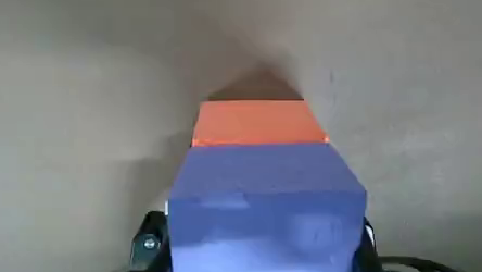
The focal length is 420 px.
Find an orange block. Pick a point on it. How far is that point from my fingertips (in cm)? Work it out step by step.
Where the fingertips would meet: pixel (273, 235), depth ≈ 15.6 cm
Orange block: pixel (262, 122), depth ≈ 20.4 cm
Ahead = object depth - fingertip depth = 20.4 - 15.6 = 4.8 cm
Right of the fingertips ≈ -0.8 cm
Down from the fingertips ≈ -3.8 cm
Total distance = sqrt(ahead^2 + right^2 + down^2) = sqrt(4.8^2 + (-0.8)^2 + (-3.8)^2) = 6.2 cm
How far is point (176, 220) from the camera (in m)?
0.118
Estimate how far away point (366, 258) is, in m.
0.122
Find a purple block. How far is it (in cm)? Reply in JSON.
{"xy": [266, 223], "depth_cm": 12.0}
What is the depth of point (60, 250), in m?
0.247
